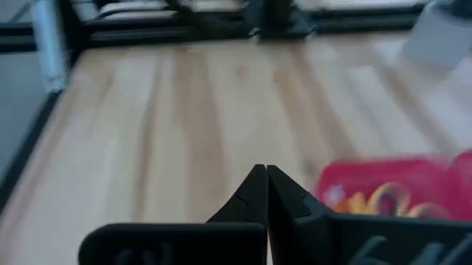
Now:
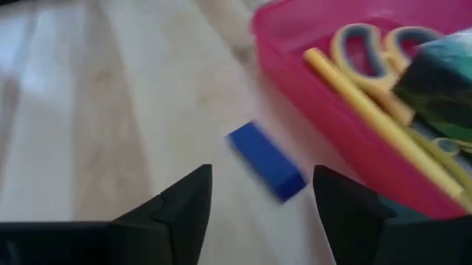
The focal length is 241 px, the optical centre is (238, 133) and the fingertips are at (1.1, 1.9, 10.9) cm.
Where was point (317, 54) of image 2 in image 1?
[360, 196]
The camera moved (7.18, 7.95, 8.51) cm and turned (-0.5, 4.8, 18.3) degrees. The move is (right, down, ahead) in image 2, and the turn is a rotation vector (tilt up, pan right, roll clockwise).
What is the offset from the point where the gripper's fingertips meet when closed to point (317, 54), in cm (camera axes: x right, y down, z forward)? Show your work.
Same point in image 1: (360, 196)
Lens distortion: small
With the camera's turn undone = (360, 196) rotated by (0.5, -4.8, -18.3) degrees = (348, 155)
Parallax in y = 155 - 54 = 101 px
Pixels from centre = 155 - 133 = 22 px
Depth = (focal length · move down - pixels from centre · move ahead) / parallax = (241 · 7.95 - 22 · 8.51) / 101 = (1915.95 - 187.22) / 101 = 1728.73 / 101 = 17.1 cm
Right of the camera = (x - centre x) · depth / focal length = (317 - 238) · 17.1 / 241 = 5.6 cm
Down from the camera = (y - centre y) · depth / focal length = (54 - 133) · 17.1 / 241 = -5.6 cm
From the fingertips = (right, down, depth) - fingertips = (5.6, -5.6, 17.1) - (1.1, 1.9, 10.9) = (4.5, -7.5, 6.2) cm
Between the fingers? no
